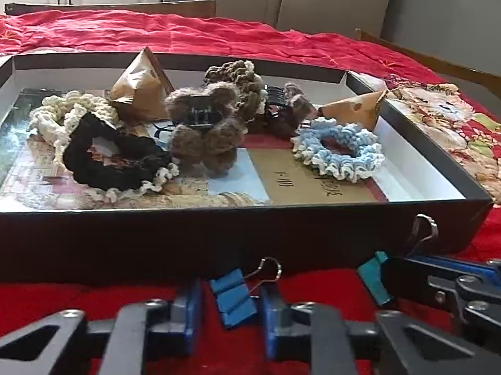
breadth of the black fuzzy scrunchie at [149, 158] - 51 mm
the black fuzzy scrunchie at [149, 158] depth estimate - 208 mm
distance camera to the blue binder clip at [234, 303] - 156 mm
